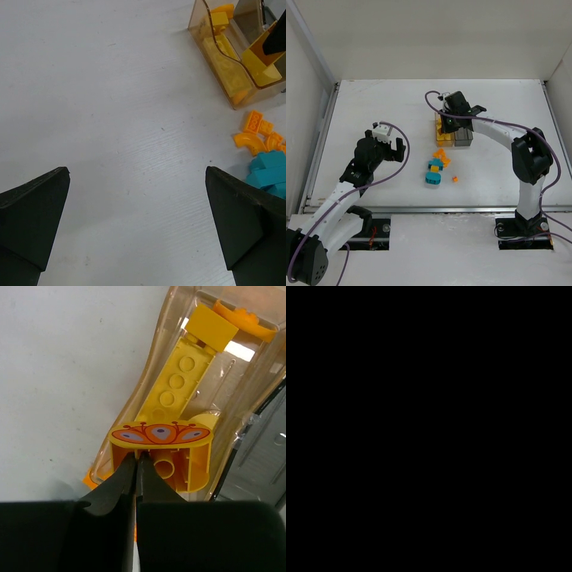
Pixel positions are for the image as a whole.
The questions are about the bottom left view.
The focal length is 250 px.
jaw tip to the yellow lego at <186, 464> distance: 3 centimeters.
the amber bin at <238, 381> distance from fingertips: 11 centimeters.
